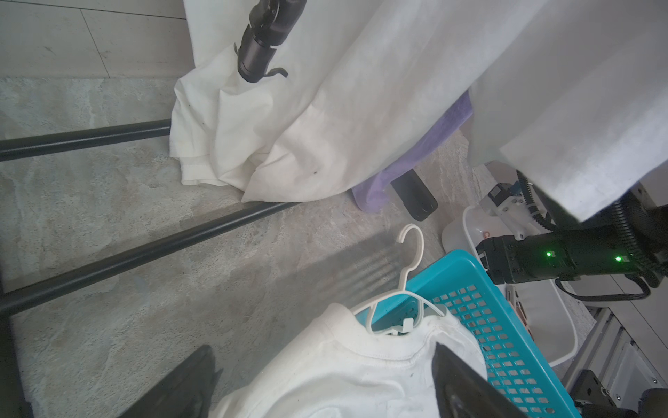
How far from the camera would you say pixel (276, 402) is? In this image, the depth of pixel (276, 402) is roughly 6.2 inches.
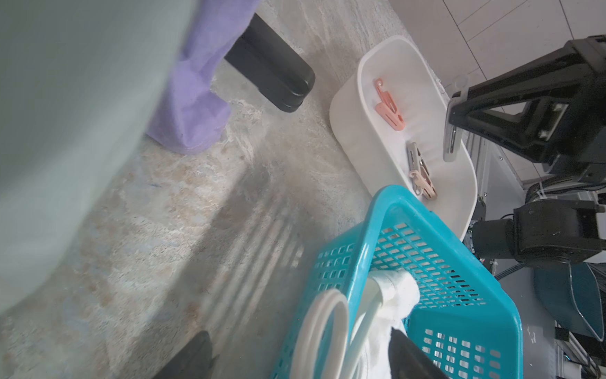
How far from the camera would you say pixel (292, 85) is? In this image, the depth of pixel (292, 85) is roughly 9.3 inches.
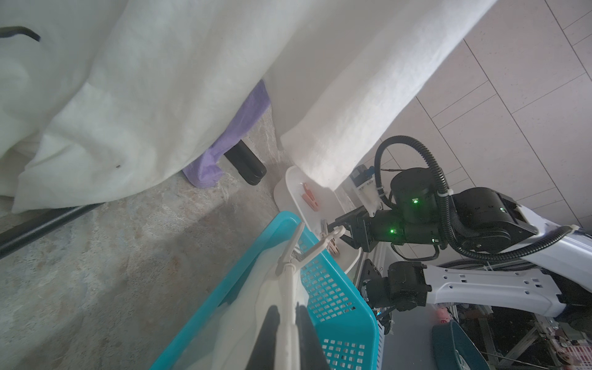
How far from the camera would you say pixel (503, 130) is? In this image, the depth of pixel (503, 130) is roughly 21.1 inches.
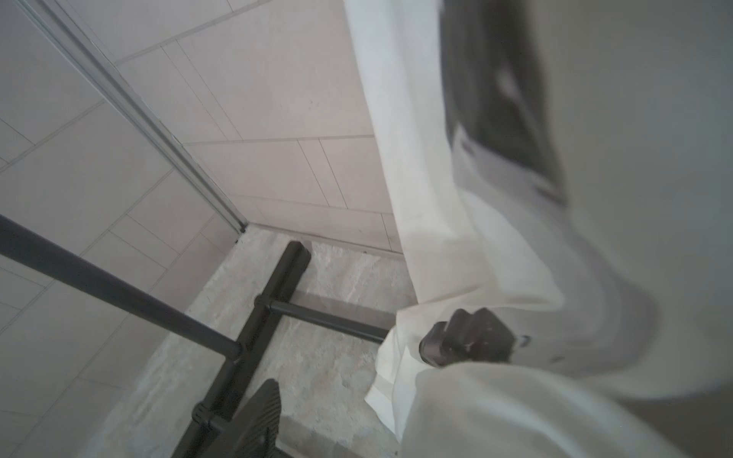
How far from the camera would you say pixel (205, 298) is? In this image, the depth of pixel (205, 298) is roughly 20.8 inches.
